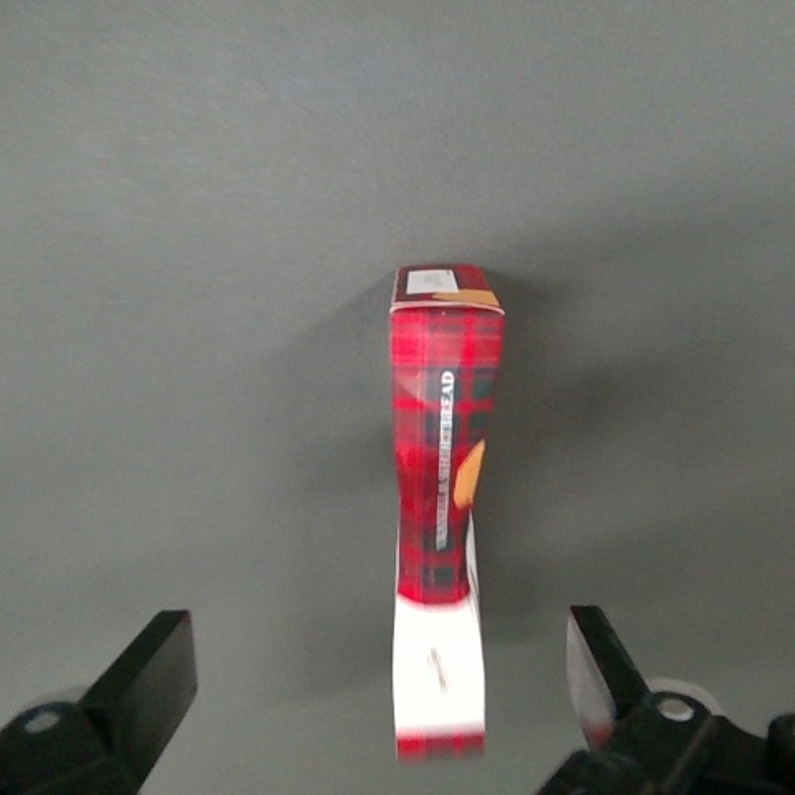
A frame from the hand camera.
Q1. Am I to the right of the box at (444, 481), meaning I should slide left?
A1. No

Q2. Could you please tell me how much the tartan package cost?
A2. I can't tell what it cost from the photo.

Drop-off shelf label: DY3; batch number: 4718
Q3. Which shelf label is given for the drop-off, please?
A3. DY3

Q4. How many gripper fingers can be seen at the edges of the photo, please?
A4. Two

Q5. how much up/down does the arm need to go, in the gripper's own frame, to face the box at (444, 481) straight on
(in cm) Just the number. Count up as positive.
A5. 1.2

Q6. Quick check: fingertips to the box at (444, 481), along the approach axis, how far (cm)? Just the number.
A6. 7.6

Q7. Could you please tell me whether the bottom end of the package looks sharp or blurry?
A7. Slightly blurry

